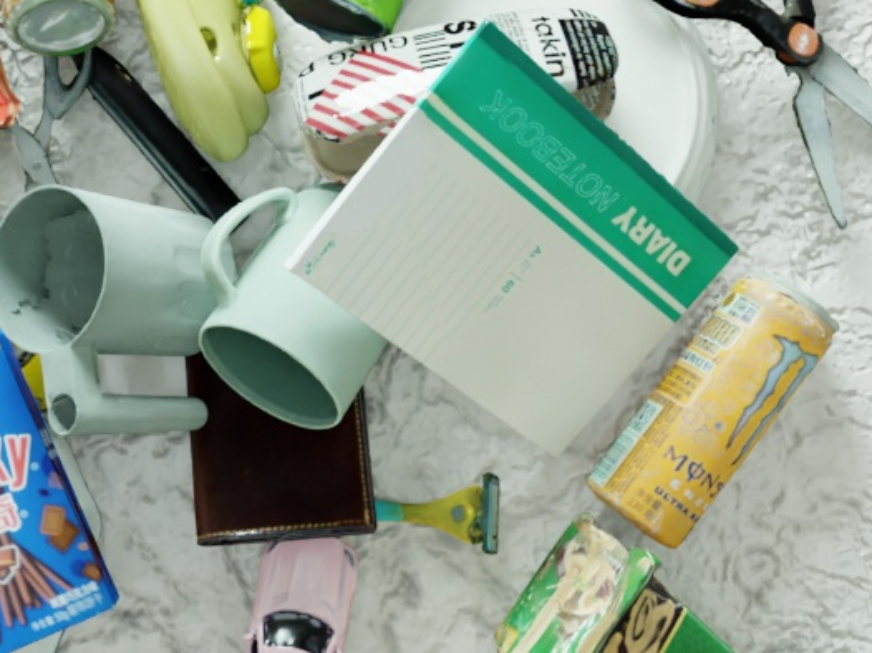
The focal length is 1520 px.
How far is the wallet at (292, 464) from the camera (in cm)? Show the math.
Edges: (199, 354), (200, 545)
Actual span ≈ 10.2 cm
Apparent span = sqrt((200 - 199)^2 + (545 - 354)^2) = 191 px
Depth = focal length * actual span / apparent span = 1520 * 10.2 / 191 = 81.2 cm
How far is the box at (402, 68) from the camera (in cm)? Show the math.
Edges: (301, 125), (617, 49)
Actual span ≈ 16.5 cm
Apparent span = sqrt((617 - 301)^2 + (125 - 49)^2) = 325 px
Depth = focal length * actual span / apparent span = 1520 * 16.5 / 325 = 77.2 cm
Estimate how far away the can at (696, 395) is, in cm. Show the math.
Edges: (801, 293), (629, 521)
Actual span ≈ 14.9 cm
Apparent span = sqrt((801 - 629)^2 + (521 - 293)^2) = 286 px
Depth = focal length * actual span / apparent span = 1520 * 14.9 / 286 = 79.2 cm
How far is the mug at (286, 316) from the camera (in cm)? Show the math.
Edges: (312, 186), (312, 430)
Actual span ≈ 12.4 cm
Apparent span = 430 - 186 = 244 px
Depth = focal length * actual span / apparent span = 1520 * 12.4 / 244 = 77.2 cm
